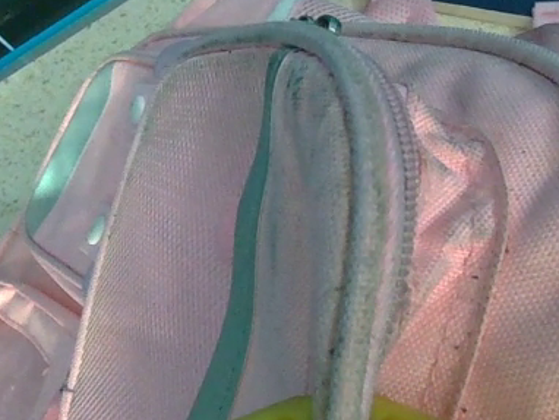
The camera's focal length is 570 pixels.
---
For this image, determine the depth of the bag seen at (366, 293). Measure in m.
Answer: 0.075 m
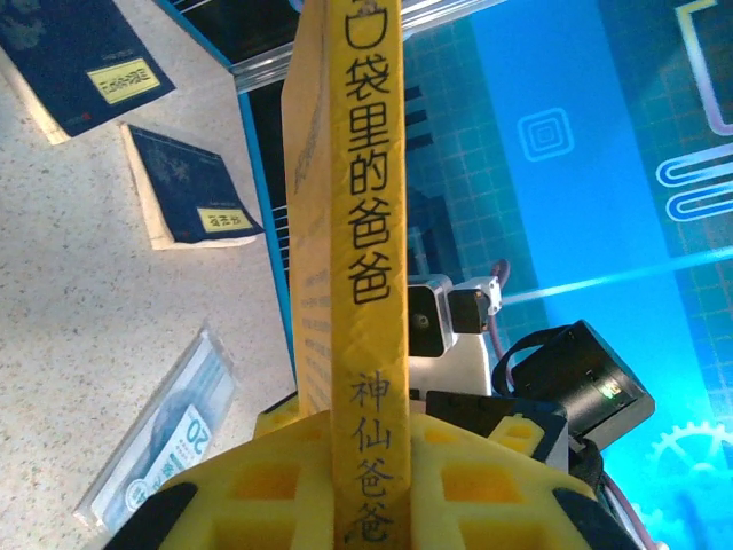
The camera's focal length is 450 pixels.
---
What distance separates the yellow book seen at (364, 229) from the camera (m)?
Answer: 0.064 m
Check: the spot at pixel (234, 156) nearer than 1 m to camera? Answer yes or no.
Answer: yes
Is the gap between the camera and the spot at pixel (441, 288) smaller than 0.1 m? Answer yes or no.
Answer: no
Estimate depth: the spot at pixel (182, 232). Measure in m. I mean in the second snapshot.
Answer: 0.475 m
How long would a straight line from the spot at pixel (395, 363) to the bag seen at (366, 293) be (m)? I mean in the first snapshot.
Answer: 0.029 m
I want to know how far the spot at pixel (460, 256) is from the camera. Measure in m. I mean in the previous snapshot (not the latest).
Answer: 0.101 m
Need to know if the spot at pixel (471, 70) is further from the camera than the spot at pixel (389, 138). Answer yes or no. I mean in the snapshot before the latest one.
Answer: yes
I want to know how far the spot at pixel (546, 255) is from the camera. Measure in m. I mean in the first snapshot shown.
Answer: 0.098 m
